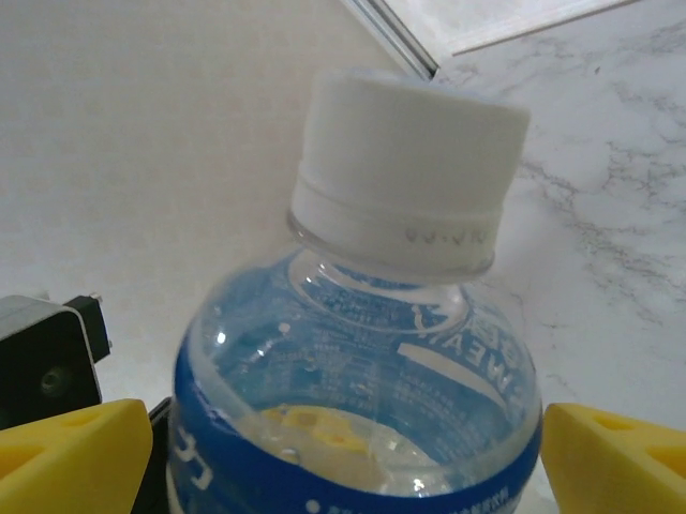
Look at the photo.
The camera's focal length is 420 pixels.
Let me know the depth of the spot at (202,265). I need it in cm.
71 cm

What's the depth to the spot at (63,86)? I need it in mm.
572 mm

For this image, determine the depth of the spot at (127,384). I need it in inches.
28 in

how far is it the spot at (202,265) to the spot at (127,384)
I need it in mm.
239 mm

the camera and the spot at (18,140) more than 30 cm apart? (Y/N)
Y

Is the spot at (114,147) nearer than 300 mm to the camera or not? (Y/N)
N

